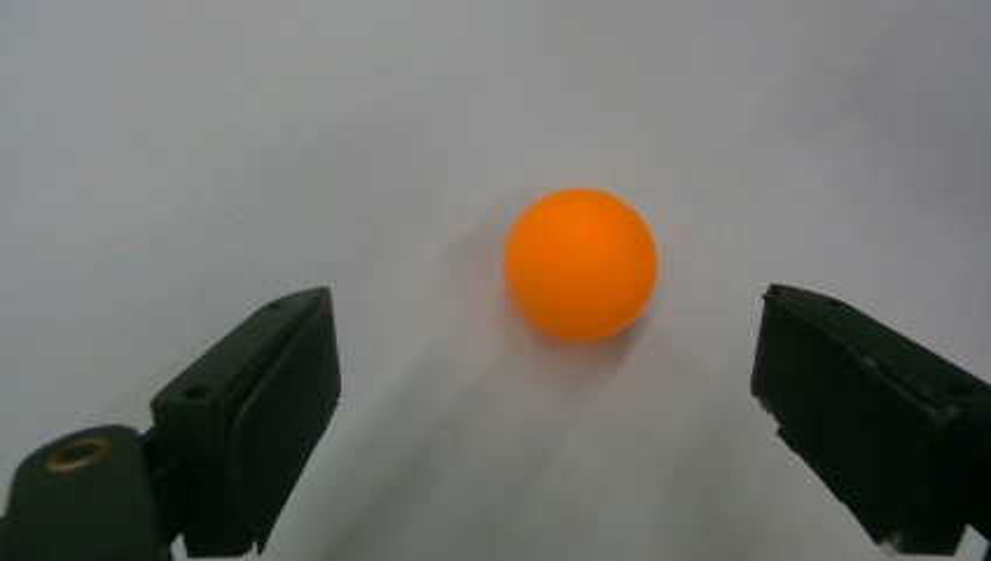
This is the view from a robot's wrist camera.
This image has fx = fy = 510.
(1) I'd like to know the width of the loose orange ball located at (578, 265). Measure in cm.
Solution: 3.8
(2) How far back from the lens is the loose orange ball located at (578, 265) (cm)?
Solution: 11.8
